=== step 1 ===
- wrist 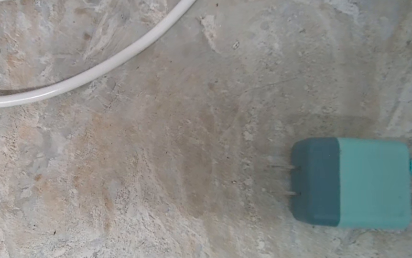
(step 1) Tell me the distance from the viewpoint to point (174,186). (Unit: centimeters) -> Approx. 19.8 centimeters.
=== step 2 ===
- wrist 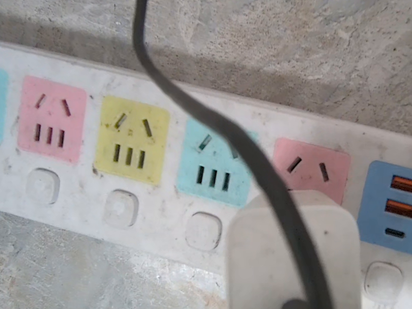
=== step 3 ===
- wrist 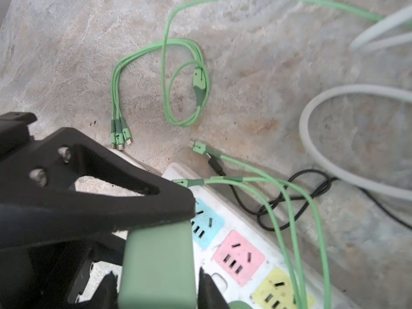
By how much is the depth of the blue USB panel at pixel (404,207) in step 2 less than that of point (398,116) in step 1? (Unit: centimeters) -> 8.1 centimeters.
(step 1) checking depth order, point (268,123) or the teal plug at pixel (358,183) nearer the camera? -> The teal plug at pixel (358,183).
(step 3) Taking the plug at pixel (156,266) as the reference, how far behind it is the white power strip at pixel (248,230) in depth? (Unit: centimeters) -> Approx. 14.2 centimeters.
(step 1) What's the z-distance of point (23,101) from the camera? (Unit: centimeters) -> Approx. 18.8 centimeters.
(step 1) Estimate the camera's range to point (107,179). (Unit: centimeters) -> Approx. 19.4 centimeters.
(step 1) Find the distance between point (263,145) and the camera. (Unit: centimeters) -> Approx. 20.5 centimeters.
